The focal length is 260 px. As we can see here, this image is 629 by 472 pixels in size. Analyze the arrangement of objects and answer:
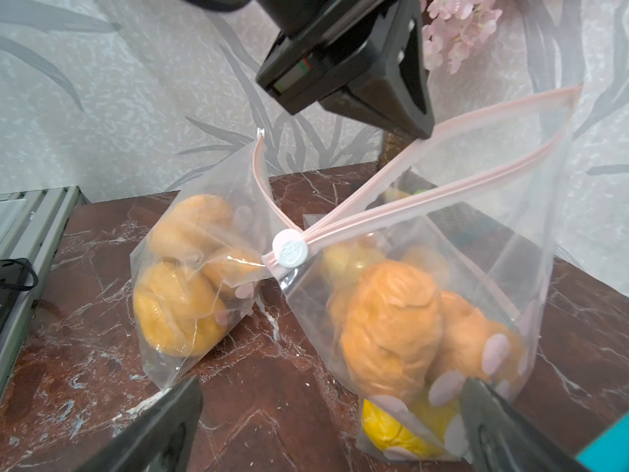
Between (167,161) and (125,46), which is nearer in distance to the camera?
(125,46)

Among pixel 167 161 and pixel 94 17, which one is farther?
pixel 167 161

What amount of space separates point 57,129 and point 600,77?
87.2 centimetres

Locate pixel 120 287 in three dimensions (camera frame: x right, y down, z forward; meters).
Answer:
(-0.240, 0.060, 0.343)

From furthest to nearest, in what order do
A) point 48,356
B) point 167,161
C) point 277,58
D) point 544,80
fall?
point 167,161
point 544,80
point 48,356
point 277,58

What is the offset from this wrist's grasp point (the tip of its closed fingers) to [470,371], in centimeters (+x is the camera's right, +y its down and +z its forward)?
(9.7, 3.2, 7.4)

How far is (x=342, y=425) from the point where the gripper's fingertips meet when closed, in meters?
0.168

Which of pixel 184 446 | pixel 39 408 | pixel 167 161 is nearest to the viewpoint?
pixel 184 446

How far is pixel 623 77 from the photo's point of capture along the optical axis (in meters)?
0.344

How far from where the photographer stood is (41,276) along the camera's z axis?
0.354 metres

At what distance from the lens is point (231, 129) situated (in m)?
0.597

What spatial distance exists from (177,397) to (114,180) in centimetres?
61.4

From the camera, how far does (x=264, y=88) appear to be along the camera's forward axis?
0.511 feet

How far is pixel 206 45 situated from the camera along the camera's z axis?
50.7 cm

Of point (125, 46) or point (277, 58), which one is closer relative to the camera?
point (277, 58)

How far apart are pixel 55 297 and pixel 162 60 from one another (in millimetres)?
398

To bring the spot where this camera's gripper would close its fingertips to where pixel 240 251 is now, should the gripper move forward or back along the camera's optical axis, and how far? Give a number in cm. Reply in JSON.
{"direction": "forward", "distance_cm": 12.1}

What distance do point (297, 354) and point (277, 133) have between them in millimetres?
505

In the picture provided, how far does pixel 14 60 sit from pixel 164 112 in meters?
0.195

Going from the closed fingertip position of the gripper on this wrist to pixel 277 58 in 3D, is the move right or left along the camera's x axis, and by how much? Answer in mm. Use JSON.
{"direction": "left", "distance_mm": 24}

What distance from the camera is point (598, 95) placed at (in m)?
0.368

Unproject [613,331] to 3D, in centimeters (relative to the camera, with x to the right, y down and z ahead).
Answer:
(37.4, 11.2, 30.9)

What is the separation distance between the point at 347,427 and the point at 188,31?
61.3 centimetres

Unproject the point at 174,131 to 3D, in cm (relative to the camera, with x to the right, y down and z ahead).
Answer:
(-28.1, -19.8, 55.6)

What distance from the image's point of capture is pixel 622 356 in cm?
28.3

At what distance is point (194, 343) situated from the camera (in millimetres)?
241

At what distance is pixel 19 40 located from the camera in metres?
0.420
